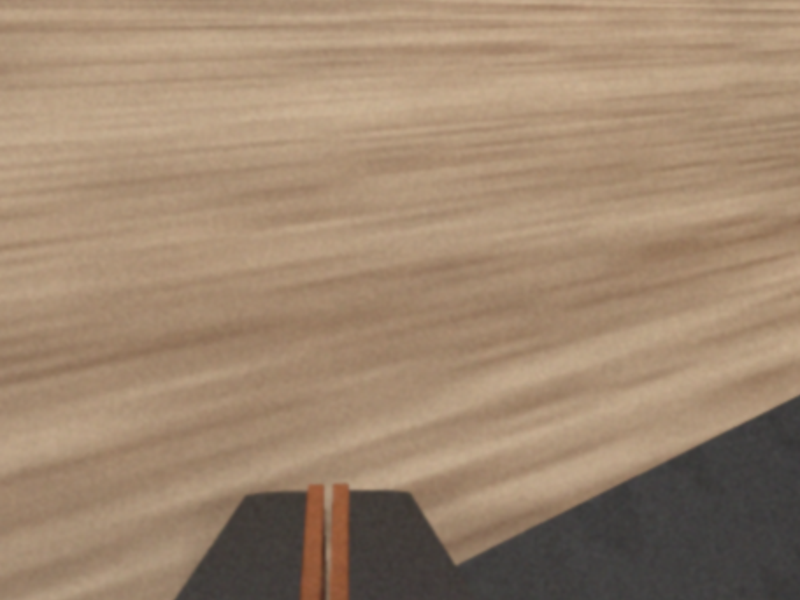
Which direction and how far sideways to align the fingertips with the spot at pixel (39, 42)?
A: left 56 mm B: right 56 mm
A
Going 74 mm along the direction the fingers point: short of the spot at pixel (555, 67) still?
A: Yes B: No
A
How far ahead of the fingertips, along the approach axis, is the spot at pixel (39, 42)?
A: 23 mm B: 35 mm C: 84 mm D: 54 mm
C
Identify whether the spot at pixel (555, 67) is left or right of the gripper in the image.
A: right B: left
A
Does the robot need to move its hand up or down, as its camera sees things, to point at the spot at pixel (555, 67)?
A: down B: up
B
